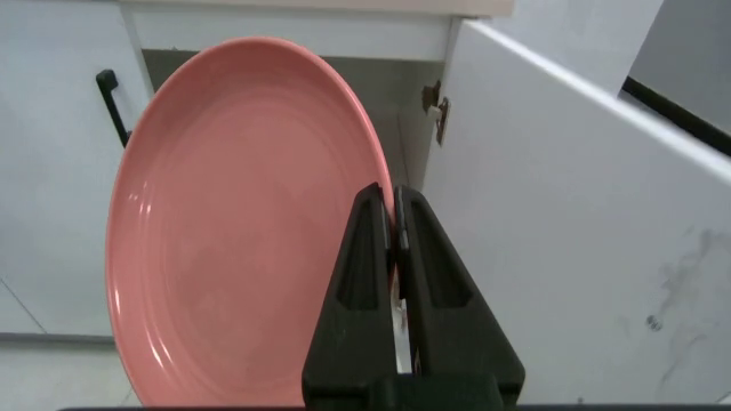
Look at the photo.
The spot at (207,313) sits 18.0cm from the camera.
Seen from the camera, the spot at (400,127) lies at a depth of 84.6cm.
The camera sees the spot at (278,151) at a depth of 16.3cm.
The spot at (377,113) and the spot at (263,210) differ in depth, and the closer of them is the spot at (263,210).
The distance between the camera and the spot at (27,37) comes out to 40.4cm.
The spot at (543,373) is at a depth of 30.1cm.
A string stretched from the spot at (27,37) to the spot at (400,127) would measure 63.1cm.
